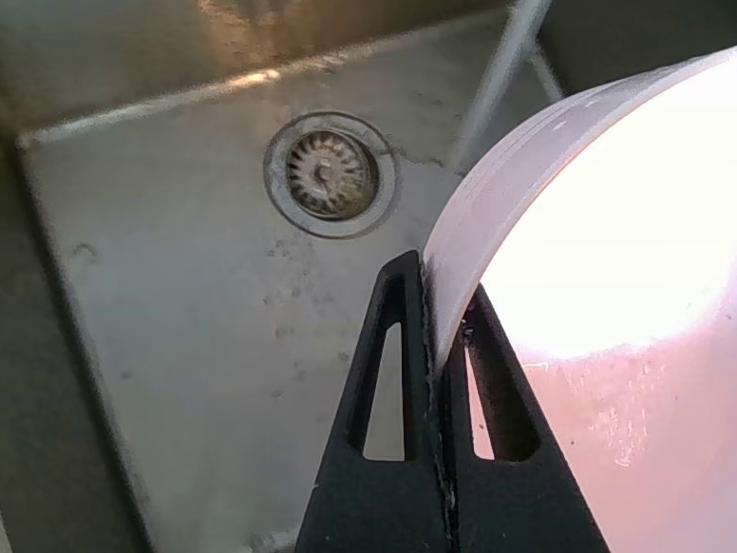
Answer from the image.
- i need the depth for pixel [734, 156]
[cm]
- Approximately 15.0 centimetres.
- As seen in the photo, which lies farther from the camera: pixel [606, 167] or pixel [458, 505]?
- Pixel [606, 167] is further.
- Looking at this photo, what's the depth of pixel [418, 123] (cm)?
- It's about 56.9 centimetres away.
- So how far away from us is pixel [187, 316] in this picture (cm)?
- The depth is 48.8 centimetres.
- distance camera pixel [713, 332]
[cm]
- 17.3 centimetres.
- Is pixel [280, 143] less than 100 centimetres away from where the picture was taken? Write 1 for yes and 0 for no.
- 1
